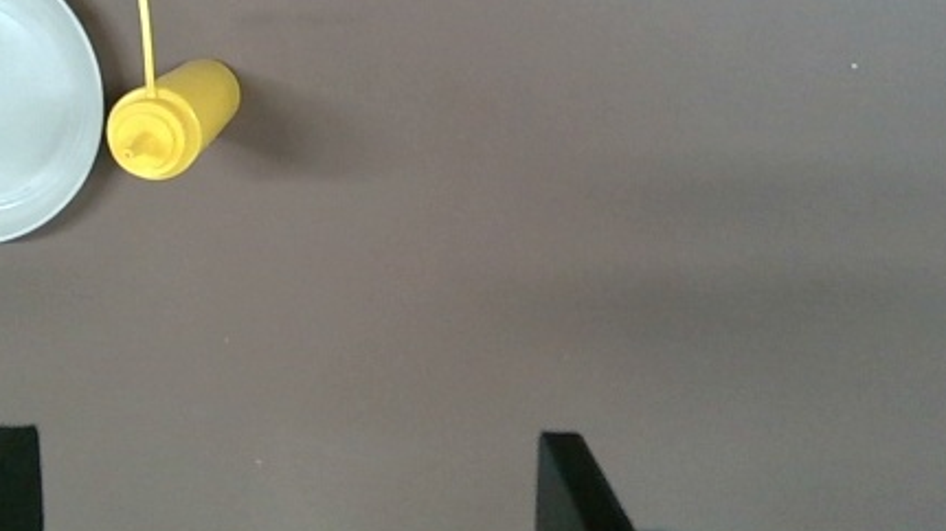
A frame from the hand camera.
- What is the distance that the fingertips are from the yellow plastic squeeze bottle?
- roughly 26.9 centimetres
